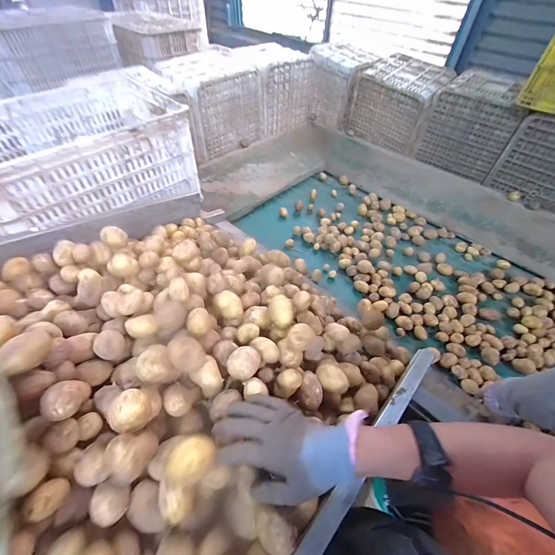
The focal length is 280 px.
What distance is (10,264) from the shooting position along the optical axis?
0.576 metres

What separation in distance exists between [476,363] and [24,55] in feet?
6.374

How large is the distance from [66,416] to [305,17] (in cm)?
267.3

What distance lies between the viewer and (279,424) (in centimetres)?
34.6

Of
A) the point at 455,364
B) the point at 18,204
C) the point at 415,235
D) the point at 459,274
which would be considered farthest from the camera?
the point at 415,235

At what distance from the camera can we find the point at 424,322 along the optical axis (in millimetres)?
941

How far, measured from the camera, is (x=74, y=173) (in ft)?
2.119

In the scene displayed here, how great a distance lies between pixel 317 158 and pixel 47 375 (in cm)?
140.2

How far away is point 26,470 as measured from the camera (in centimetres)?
29.1

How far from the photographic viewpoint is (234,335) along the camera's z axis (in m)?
0.500

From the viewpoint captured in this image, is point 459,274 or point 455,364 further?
point 459,274

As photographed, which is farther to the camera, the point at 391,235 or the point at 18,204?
the point at 391,235

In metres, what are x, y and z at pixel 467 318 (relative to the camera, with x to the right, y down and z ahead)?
(0.625, 0.135, 0.937)

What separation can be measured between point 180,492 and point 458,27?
2189 mm

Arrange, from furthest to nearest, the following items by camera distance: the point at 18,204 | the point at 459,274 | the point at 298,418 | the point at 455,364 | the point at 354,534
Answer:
the point at 459,274 > the point at 455,364 > the point at 18,204 > the point at 354,534 > the point at 298,418

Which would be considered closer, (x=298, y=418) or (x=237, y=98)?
(x=298, y=418)

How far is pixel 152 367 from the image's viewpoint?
1.275ft

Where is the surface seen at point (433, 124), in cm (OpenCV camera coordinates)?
(65.9, -64.6, 120.4)

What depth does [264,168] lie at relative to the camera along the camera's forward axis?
53.07 inches

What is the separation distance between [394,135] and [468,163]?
0.342 meters

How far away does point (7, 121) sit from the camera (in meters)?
0.746

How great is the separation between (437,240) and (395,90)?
0.648 metres

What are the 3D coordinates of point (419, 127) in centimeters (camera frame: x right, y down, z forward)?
(62.0, -65.1, 124.1)
